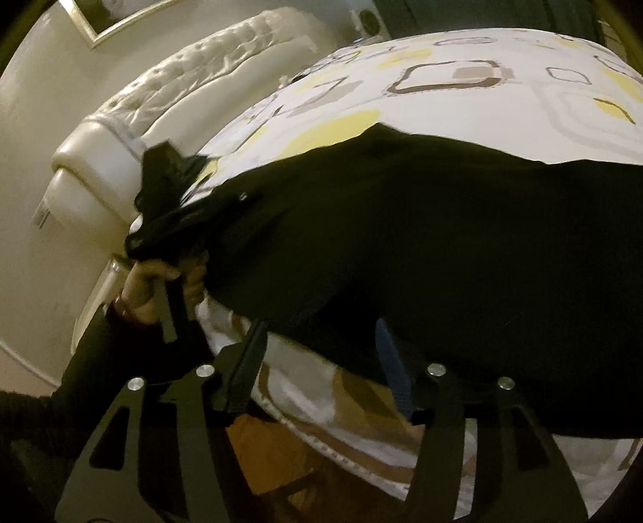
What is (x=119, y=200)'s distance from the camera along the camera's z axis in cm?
70.8

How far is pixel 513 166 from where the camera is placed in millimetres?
145

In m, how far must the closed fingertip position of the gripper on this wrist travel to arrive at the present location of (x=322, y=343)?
0.026

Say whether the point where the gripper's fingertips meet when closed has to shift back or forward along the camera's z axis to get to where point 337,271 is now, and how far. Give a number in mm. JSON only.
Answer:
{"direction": "forward", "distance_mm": 44}

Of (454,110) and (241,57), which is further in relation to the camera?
(241,57)

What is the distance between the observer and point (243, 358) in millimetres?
84

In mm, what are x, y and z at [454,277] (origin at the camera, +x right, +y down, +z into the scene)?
(78, 11, 131)

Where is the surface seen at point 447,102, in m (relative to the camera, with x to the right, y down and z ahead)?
(0.182, -0.227, 0.271)

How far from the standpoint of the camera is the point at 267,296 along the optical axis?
0.198m

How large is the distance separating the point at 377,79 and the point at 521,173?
52.3 centimetres

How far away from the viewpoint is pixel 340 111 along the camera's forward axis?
0.427 meters

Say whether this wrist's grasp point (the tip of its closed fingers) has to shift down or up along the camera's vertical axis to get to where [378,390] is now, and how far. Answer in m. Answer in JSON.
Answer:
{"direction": "down", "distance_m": 0.040}

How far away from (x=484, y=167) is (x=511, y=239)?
7.2 centimetres

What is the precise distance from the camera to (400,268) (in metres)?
0.152

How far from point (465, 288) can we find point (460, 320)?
2.0cm

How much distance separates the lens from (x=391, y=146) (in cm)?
22.4

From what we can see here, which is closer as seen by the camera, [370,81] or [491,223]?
[491,223]

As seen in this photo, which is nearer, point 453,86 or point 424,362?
point 424,362

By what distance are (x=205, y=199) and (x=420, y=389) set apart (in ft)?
0.713

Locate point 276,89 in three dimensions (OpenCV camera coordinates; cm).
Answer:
(-24.1, -90.5, 108.1)

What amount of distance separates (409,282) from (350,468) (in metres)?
0.193

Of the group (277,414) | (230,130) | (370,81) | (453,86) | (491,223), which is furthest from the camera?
(230,130)

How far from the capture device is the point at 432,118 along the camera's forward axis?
0.261m

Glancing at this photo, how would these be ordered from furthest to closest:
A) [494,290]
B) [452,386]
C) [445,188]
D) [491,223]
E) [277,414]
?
[277,414] > [445,188] > [491,223] > [494,290] > [452,386]

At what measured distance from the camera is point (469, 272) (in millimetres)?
128

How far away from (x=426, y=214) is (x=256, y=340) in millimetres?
139

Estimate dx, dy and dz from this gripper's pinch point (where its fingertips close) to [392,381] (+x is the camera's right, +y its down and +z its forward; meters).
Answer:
(0.026, 0.010, -0.046)
